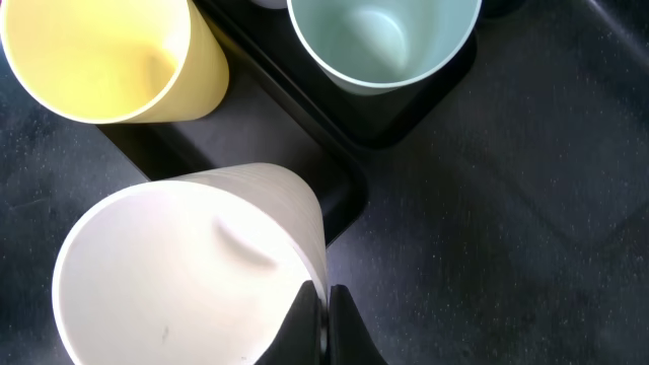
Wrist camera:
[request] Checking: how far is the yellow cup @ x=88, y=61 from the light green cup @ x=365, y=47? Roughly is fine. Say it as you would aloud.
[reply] six inches
